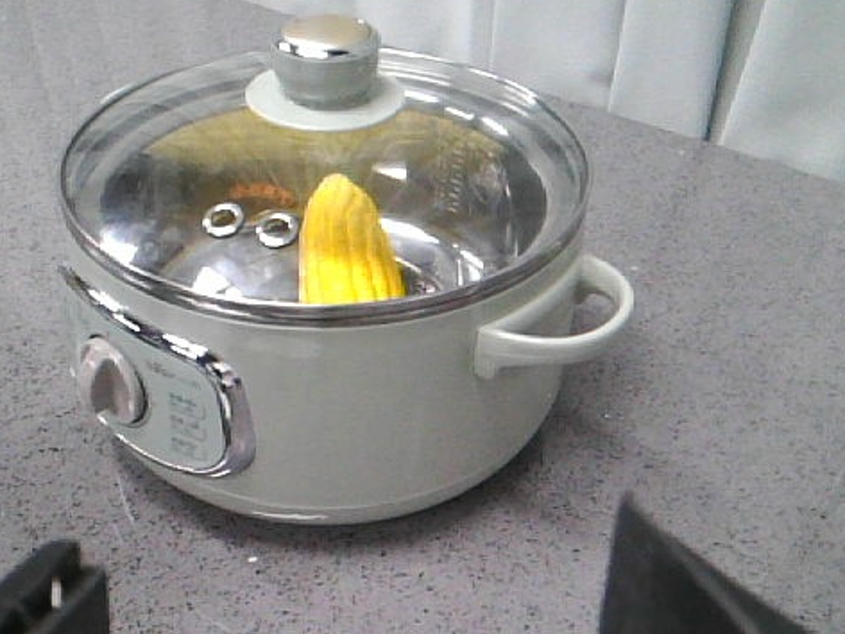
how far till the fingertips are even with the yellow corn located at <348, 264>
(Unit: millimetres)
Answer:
About 275 mm, forward only.
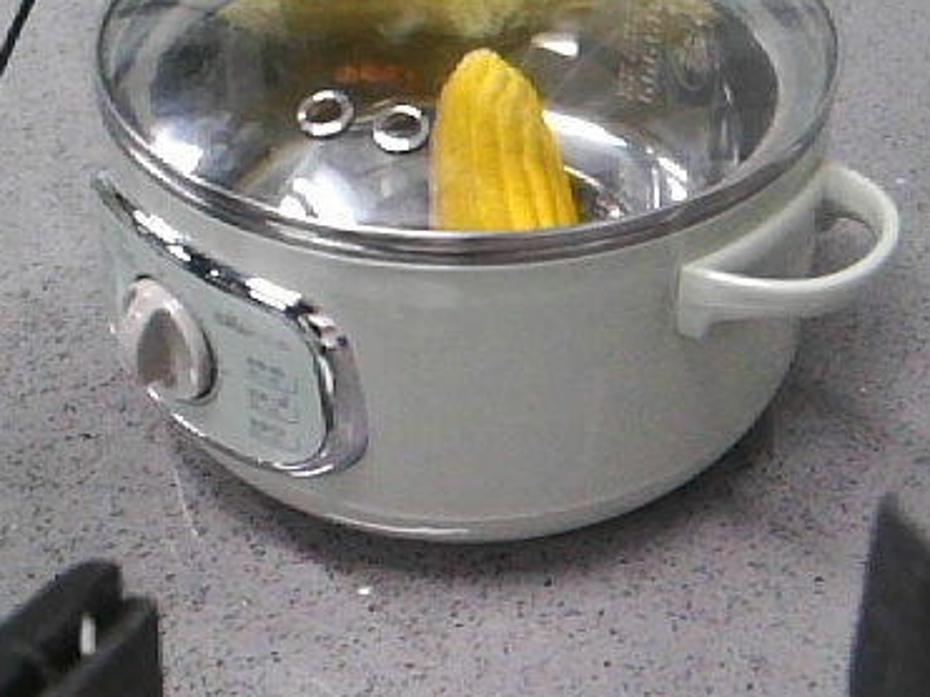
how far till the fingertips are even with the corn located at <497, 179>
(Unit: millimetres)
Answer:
About 305 mm, forward only.
